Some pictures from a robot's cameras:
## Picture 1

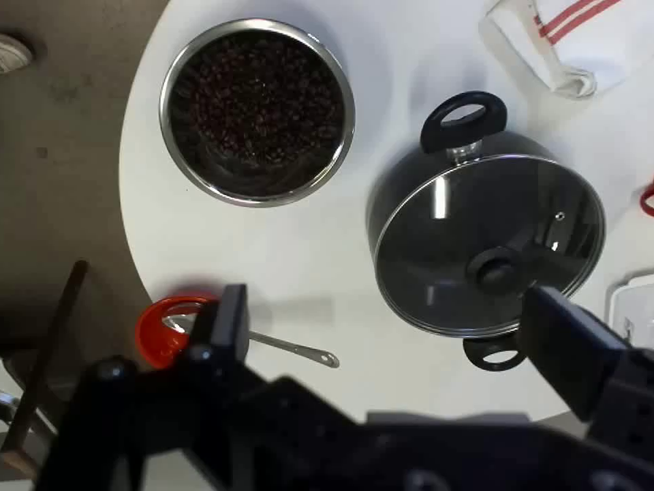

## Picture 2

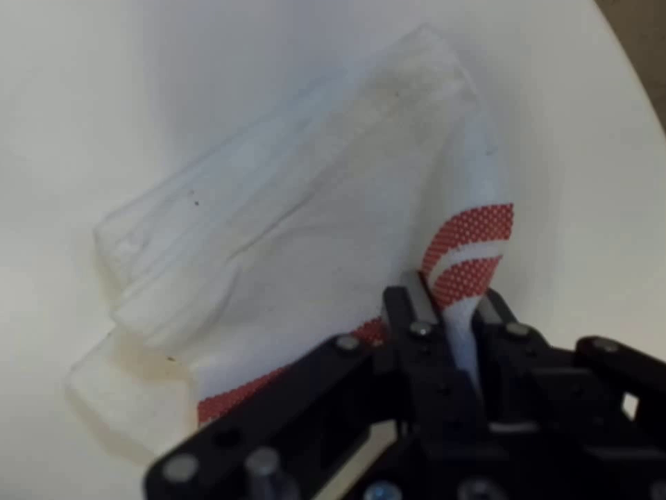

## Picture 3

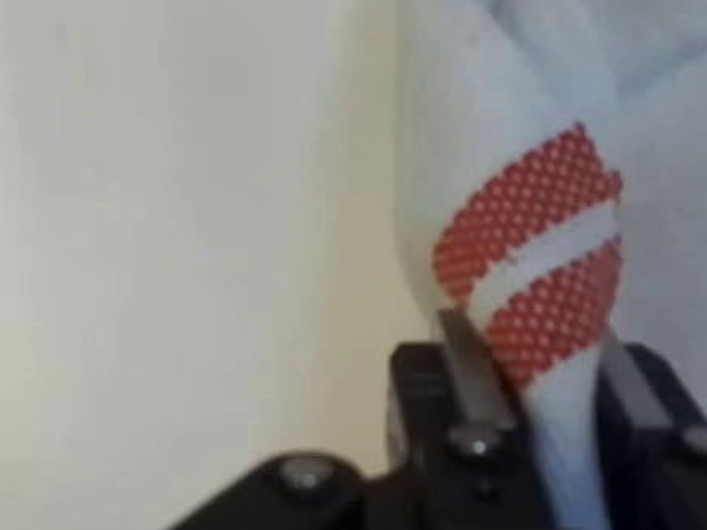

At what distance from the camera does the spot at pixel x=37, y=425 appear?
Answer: 24.5 cm
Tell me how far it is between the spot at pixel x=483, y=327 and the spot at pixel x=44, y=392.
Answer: 11.8 cm
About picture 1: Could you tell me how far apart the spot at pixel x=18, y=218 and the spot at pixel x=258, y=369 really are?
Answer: 118.1 cm
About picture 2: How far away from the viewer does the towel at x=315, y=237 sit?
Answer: 18.1 cm
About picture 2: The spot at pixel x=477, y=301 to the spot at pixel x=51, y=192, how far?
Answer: 14.7 cm
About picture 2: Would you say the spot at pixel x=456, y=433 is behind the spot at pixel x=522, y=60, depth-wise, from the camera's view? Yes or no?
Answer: No
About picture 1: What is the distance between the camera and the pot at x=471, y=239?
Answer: 60.2 cm
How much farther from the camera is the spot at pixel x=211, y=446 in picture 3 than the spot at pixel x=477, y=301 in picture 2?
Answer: 9.3 cm
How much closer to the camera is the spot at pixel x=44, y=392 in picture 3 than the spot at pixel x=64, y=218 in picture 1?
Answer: 133.0 cm
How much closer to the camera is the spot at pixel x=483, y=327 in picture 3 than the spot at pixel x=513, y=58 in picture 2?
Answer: 3.7 cm
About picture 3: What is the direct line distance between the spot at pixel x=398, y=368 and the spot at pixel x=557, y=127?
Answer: 4.6 cm
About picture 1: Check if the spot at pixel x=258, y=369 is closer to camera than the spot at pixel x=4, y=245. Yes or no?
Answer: Yes
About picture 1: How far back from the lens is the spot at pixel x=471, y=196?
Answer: 56.5 cm
